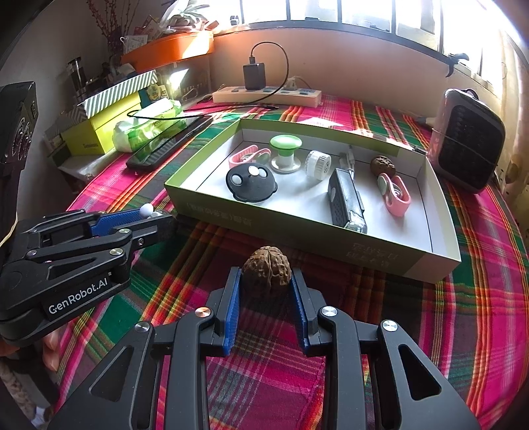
How wide does the walnut at 267,274 measure (millimeters)? Digits only. 26
What's the depth to the walnut at 267,274 (millimeters)? Digits only. 102
